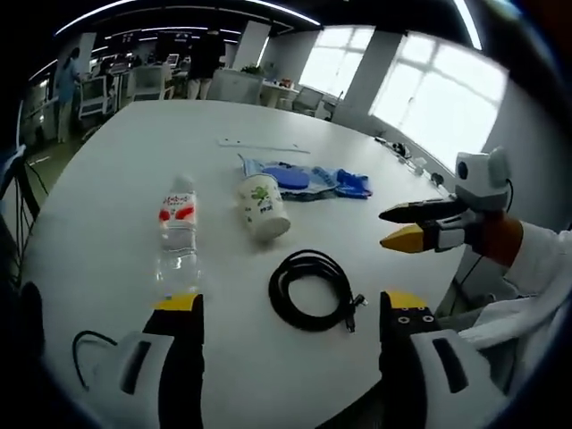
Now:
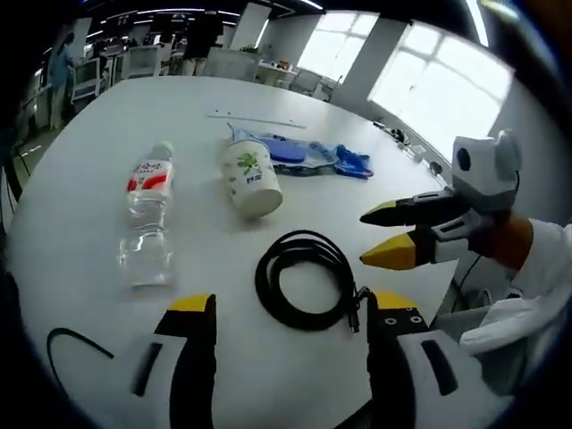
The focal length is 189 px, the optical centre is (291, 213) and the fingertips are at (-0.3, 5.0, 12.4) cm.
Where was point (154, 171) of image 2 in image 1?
[183, 203]
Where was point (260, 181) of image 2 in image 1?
[271, 211]
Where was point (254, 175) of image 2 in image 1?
[266, 206]
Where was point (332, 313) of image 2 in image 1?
[332, 316]
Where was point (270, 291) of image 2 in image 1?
[281, 299]
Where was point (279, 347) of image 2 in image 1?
[288, 344]
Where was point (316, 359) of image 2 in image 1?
[320, 355]
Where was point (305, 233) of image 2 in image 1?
[309, 252]
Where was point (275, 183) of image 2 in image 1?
[284, 212]
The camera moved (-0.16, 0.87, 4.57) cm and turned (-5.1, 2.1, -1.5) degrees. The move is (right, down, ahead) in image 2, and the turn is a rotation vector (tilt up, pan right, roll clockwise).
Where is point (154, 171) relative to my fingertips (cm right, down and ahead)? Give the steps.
Match in image 1: (183, 203)
Lens distortion: too large to triangulate
Estimated depth ≈ 14.3 cm
Right of the camera ≈ -13.2 cm
Down from the camera ≈ -4.0 cm
Offset = (right, down, depth) - fingertips = (-13.2, -4.0, 14.3) - (-0.3, 5.0, 12.4) = (-12.9, -9.0, 1.9) cm
Between the fingers? no
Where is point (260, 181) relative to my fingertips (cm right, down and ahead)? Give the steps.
Match in image 1: (271, 211)
Lens distortion: too large to triangulate
Estimated depth ≈ 19.3 cm
Right of the camera = (x - centre x) × depth / focal length = (260 - 291) × 19.3 / 189 = -3.2 cm
Down from the camera = (y - centre y) × depth / focal length = (181 - 213) × 19.3 / 189 = -3.3 cm
Offset = (right, down, depth) - fingertips = (-3.2, -3.3, 19.3) - (-0.3, 5.0, 12.4) = (-2.9, -8.3, 6.9) cm
Between the fingers? no
